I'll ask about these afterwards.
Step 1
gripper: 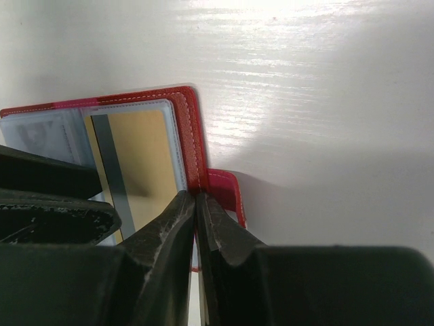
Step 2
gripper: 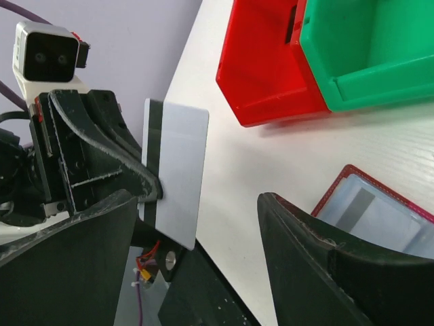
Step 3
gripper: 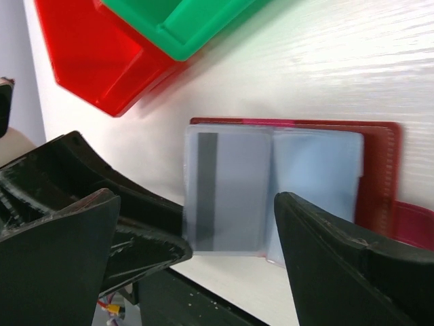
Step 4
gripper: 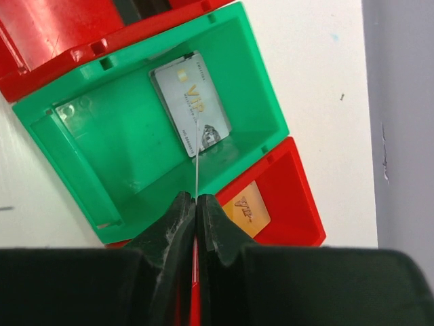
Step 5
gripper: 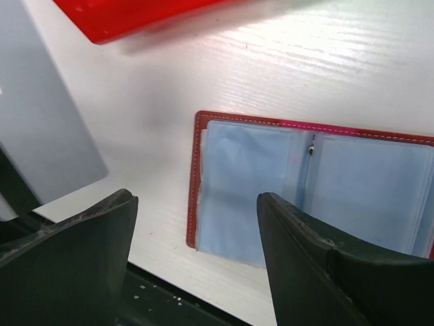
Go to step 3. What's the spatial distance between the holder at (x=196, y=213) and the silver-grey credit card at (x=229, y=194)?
26 millimetres

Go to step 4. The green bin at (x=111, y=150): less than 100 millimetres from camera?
no

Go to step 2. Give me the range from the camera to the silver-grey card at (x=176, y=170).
179 millimetres

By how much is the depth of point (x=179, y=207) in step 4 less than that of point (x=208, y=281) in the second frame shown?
260 millimetres

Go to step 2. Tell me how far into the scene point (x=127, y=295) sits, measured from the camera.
520 millimetres

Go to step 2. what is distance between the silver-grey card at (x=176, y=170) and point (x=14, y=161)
180 millimetres

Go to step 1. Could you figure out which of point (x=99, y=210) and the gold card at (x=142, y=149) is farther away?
the gold card at (x=142, y=149)

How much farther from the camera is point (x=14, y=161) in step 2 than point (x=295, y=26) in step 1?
146 millimetres

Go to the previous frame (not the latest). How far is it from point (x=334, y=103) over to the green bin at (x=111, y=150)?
328 millimetres

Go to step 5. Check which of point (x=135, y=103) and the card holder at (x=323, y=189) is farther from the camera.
point (x=135, y=103)

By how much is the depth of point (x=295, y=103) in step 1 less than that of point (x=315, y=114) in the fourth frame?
288 millimetres

